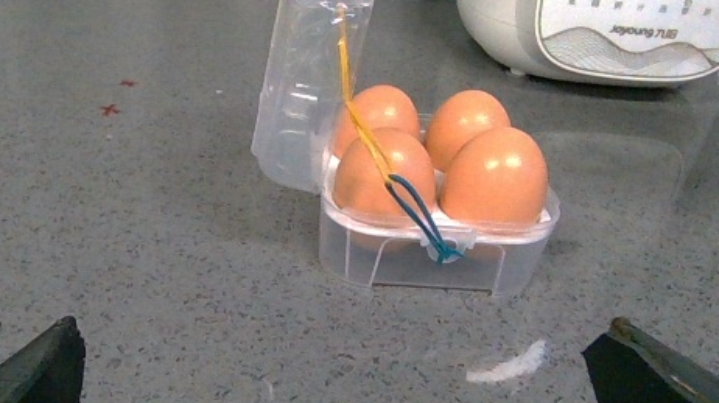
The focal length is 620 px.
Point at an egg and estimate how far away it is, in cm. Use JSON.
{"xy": [497, 173], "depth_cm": 24.3}
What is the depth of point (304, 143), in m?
0.247
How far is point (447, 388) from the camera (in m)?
0.220
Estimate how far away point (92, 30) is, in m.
0.553
